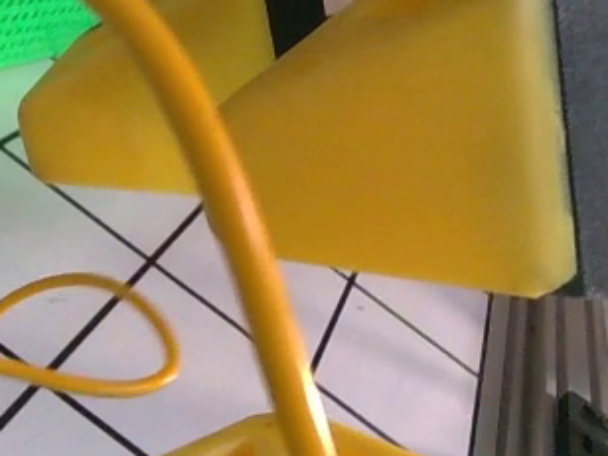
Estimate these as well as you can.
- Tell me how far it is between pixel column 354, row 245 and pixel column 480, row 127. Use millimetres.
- 18 millimetres.
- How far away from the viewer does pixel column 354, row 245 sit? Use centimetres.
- 8.5 centimetres.
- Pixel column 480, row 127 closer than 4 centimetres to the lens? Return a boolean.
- False
